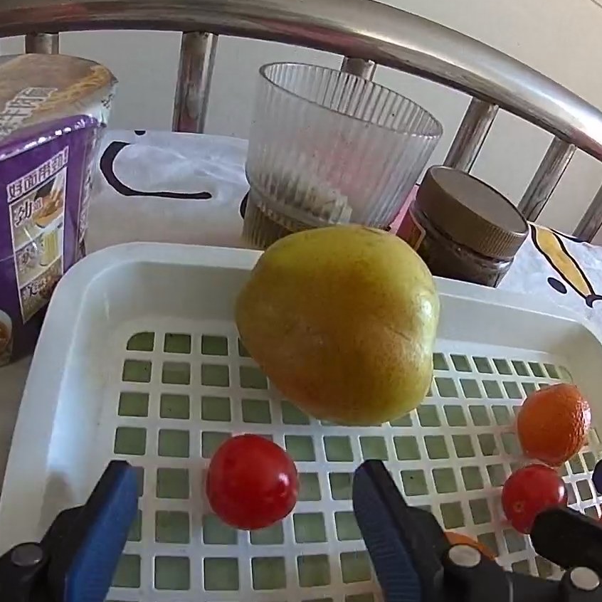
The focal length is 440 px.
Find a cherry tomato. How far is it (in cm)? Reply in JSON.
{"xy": [252, 482], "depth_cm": 12.6}
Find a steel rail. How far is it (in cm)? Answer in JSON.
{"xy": [180, 1], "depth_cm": 25.3}
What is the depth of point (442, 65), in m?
0.30
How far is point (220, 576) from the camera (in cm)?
12.7
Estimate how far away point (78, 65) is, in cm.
14.4
